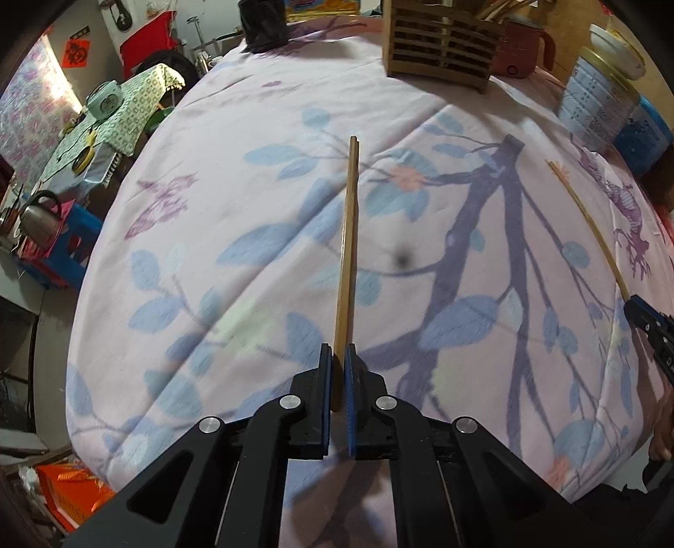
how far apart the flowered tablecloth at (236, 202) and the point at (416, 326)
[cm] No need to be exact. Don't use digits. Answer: fourteen centimetres
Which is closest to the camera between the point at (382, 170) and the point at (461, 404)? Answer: the point at (461, 404)
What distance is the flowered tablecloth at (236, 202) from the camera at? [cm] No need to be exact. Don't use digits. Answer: seventeen centimetres
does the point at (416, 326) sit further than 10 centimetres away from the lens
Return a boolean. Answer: true
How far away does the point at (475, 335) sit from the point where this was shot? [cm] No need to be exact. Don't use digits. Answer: thirteen centimetres
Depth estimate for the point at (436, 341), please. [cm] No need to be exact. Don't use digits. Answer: thirteen centimetres
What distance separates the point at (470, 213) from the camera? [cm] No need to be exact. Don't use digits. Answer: sixteen centimetres
